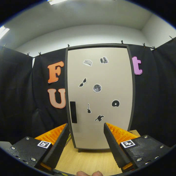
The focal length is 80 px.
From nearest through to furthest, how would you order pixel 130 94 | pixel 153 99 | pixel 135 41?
pixel 130 94, pixel 153 99, pixel 135 41

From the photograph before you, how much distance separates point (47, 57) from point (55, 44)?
0.402m

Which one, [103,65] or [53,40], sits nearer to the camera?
[103,65]

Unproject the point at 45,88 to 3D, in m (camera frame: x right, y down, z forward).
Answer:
(-0.586, 0.001, 1.000)

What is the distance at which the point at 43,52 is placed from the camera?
1.132m

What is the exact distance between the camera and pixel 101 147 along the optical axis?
35.8 cm

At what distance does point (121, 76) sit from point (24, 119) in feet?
4.010

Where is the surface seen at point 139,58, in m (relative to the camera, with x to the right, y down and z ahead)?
(0.684, -0.462, 0.846)

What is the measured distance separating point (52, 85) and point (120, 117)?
90.9cm

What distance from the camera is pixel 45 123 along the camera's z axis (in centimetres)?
96.1

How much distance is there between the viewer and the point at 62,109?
95.4 cm

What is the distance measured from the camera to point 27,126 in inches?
29.45

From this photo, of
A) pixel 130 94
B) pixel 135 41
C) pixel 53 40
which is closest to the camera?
pixel 130 94

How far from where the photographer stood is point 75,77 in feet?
1.226

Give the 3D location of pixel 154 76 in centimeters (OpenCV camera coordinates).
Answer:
(89.7, -18.5, 78.8)

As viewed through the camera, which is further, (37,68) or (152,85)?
(37,68)

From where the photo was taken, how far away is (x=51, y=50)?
1.118m

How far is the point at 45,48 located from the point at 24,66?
0.582 metres

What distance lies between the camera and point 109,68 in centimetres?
35.2

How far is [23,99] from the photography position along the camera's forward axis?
81.2 cm

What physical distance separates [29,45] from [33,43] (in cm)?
10.4

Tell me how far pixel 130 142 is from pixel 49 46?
165.2 centimetres

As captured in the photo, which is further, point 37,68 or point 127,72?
point 37,68
